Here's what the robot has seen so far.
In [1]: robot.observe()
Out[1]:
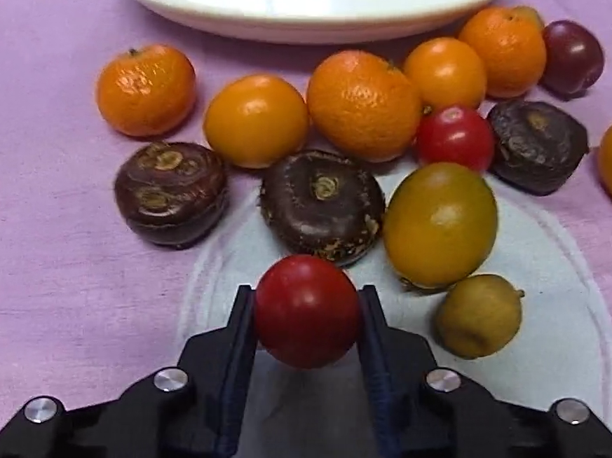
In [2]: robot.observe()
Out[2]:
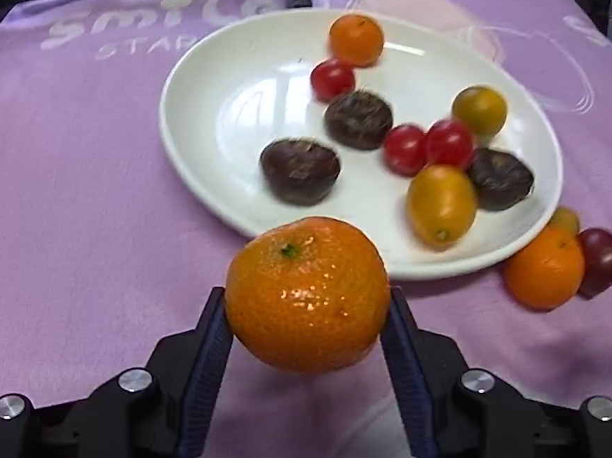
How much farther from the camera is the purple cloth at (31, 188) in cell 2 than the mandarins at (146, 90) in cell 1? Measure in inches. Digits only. 3
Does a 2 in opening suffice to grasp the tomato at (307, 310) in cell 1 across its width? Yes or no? Yes
